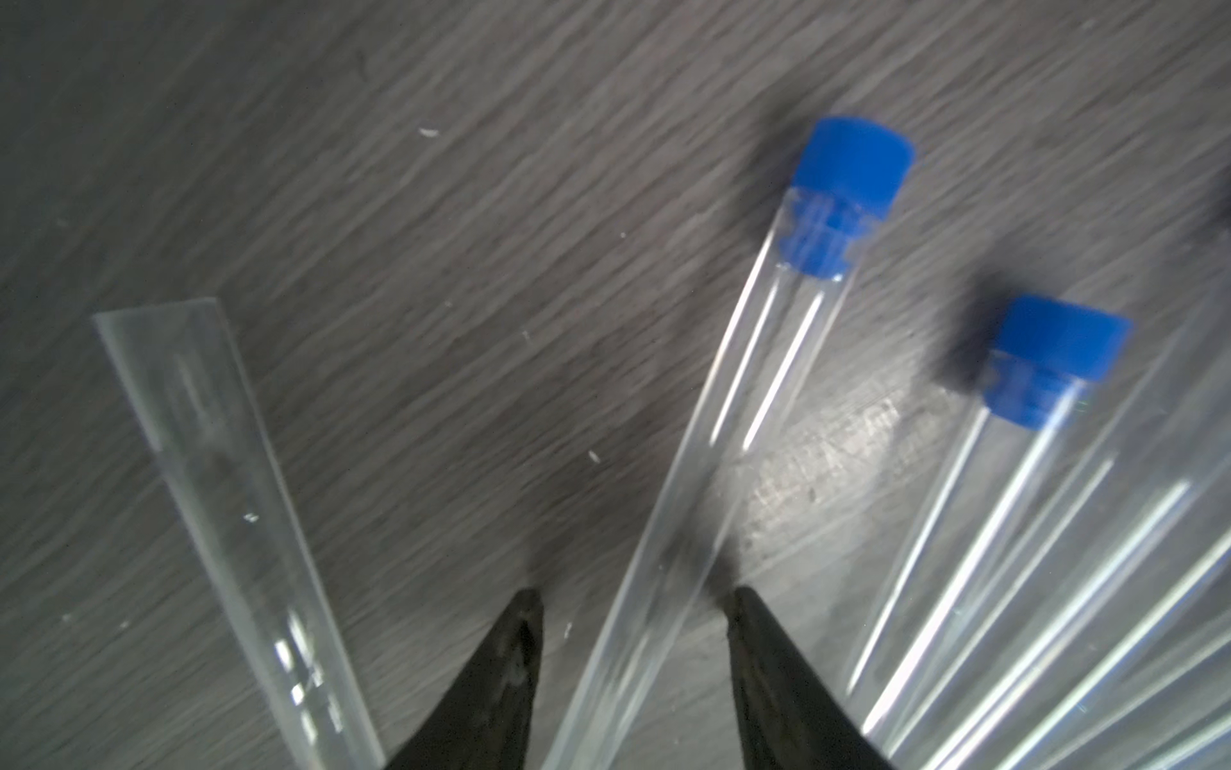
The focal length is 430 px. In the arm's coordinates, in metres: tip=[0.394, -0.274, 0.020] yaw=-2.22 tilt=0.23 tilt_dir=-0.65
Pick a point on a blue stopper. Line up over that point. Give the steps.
Blue stopper: at (1058, 343)
Going straight down, the gripper lands at: (620, 606)
Error right in the picture ≈ 0.076 m
Error up in the picture ≈ 0.059 m
Picture right, in the arm's axes = (cos(yaw), sin(yaw)) = (cos(-2.22), sin(-2.22)) = (-0.605, -0.797)
Picture up, in the arm's axes = (-sin(yaw), cos(yaw)) = (0.797, -0.605)
Move = error right · picture right + error up · picture up = 0.076 · (-0.605, -0.797) + 0.059 · (0.797, -0.605) = (0.001, -0.096) m
Target = tip + move = (0.394, -0.274) + (0.001, -0.096) = (0.395, -0.370) m
Distance to move = √(0.001² + (-0.096)²) = 0.096 m
Lined up before moving (within 0.02 m)? 0.096 ≥ 0.02, so no
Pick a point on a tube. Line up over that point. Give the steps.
Tube: at (173, 354)
Going straight down, the gripper lands at: (620, 606)
Error right in the picture ≈ -0.087 m
Error up in the picture ≈ 0.056 m
Picture right, in the arm's axes = (cos(yaw), sin(yaw)) = (cos(-2.22), sin(-2.22)) = (-0.605, -0.797)
Picture up, in the arm's axes = (-sin(yaw), cos(yaw)) = (0.797, -0.605)
Move = error right · picture right + error up · picture up = -0.087 · (-0.605, -0.797) + 0.056 · (0.797, -0.605) = (0.097, 0.035) m
Target = tip + move = (0.394, -0.274) + (0.097, 0.035) = (0.491, -0.239) m
Distance to move = √(0.097² + 0.035²) = 0.103 m
Lined up before moving (within 0.02 m)? 0.103 ≥ 0.02, so no
